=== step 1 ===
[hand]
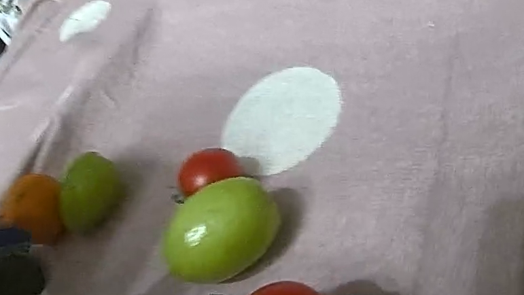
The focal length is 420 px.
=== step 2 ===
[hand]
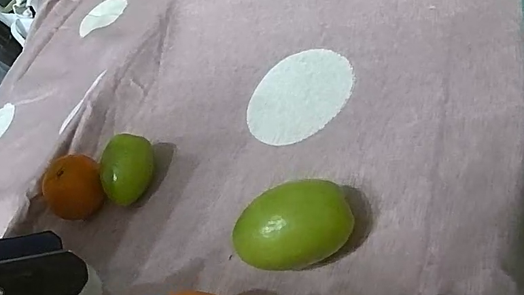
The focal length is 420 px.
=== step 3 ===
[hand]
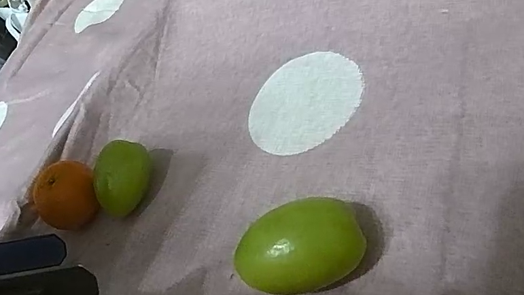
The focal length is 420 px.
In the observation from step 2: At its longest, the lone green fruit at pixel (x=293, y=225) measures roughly 2.0 inches.
